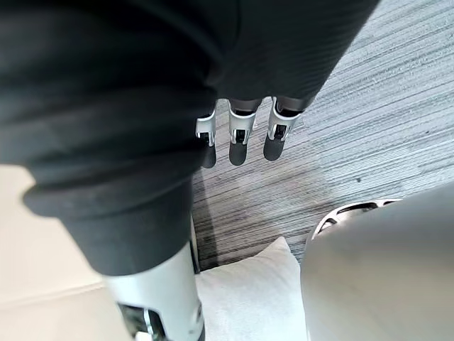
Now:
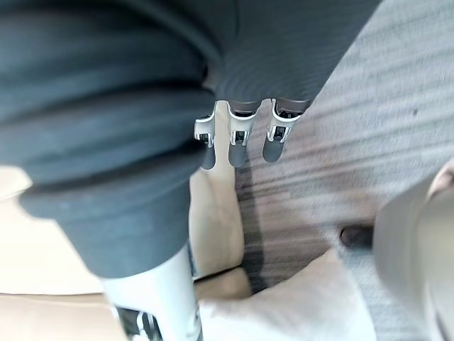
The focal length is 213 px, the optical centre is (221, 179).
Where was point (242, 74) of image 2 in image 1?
on the gripper
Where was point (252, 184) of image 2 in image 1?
[217, 255]
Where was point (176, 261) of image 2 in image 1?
on the gripper
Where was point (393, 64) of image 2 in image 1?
[337, 138]
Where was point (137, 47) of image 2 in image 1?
on the gripper
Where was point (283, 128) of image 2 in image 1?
on the gripper
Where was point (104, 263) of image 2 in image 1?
on the gripper
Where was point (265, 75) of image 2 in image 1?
on the gripper
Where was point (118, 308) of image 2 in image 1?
on the gripper
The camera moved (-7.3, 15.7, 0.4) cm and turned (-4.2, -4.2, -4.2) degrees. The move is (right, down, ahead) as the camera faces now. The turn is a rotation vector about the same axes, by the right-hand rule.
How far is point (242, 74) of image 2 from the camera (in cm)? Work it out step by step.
In image 1: it moves with the camera, so can't triangulate
Depth by eye ≈ 6.9 cm
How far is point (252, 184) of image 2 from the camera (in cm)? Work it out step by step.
In image 1: (217, 255)
Lens distortion: small
Without the rotation = (217, 255) rotated by (4.2, 4.2, 4.2) degrees = (228, 238)
Parallax in y = 238 − 184 = 54 px
Pixels from centre = 238 − 179 = 59 px
Depth = (focal length × move down − pixels from centre × move ahead) / parallax = (213 × 15.7 − 59 × 0.4) / 54 = (3344.1 − 23.6) / 54 = 3320.5 / 54 = 61.5 cm
